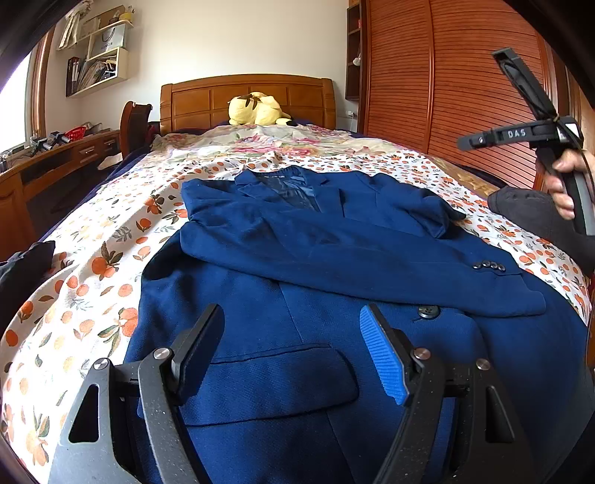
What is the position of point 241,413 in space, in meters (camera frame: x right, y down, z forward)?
(-0.026, 0.086, 0.097)

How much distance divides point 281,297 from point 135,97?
7.076 ft

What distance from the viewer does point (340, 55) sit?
1531 millimetres

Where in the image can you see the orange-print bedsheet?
[93,268]

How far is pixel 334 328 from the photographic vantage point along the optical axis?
158 mm

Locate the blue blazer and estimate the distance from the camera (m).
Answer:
(335, 260), 0.241 m

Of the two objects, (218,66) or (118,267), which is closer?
(118,267)

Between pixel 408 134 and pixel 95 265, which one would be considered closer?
pixel 95 265

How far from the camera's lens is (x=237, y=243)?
24.4 centimetres

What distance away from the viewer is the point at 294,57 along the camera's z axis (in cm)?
147.9

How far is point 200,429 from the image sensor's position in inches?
3.40

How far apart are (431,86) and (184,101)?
1.724 meters

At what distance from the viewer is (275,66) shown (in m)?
1.496

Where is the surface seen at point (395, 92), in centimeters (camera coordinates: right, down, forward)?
(68.3, -102.9, 112.0)

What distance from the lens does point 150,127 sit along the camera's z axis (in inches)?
48.30

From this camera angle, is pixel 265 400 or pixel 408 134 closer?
pixel 265 400

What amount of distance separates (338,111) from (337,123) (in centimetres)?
12.0

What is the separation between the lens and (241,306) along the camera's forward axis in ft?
0.601

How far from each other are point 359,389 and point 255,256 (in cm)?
16.0
